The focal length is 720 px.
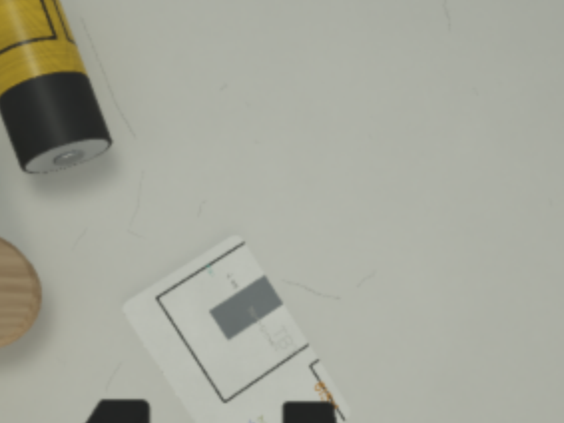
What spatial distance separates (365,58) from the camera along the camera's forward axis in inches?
12.17

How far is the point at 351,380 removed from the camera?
0.928 feet

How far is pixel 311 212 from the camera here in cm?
29.1

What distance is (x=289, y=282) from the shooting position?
28.4 cm

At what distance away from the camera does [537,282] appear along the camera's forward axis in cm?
31.1

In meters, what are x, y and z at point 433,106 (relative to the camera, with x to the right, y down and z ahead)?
(0.065, -0.044, 0.313)

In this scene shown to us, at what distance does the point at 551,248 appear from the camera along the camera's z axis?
316 mm

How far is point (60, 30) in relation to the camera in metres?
0.251

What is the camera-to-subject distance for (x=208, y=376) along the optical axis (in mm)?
268
